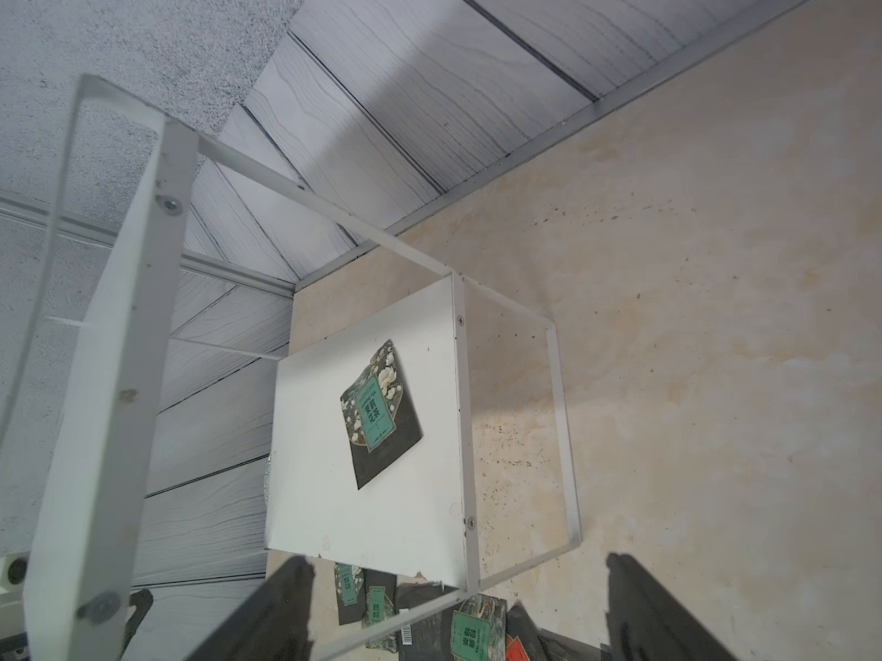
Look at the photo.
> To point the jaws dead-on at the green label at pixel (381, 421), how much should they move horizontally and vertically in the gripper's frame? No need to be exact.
7 centimetres to the left, then 9 centimetres down
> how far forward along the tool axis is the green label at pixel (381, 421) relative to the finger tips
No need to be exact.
Roughly 18 centimetres
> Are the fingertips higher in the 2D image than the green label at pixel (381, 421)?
No
